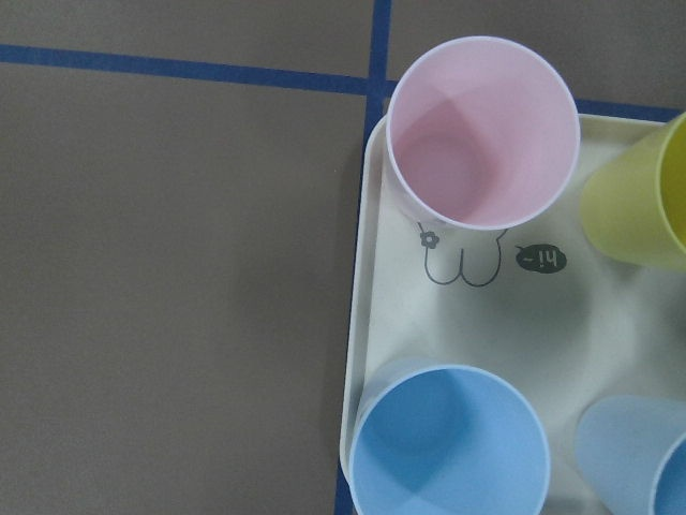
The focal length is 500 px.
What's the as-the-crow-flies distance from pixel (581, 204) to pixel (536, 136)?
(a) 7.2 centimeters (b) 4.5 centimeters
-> a
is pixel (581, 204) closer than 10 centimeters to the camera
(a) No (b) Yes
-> a
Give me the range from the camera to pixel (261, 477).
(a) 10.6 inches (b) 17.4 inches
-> a
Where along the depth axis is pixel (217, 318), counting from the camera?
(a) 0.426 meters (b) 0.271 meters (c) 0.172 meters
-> b
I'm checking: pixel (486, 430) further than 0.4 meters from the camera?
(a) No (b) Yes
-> a
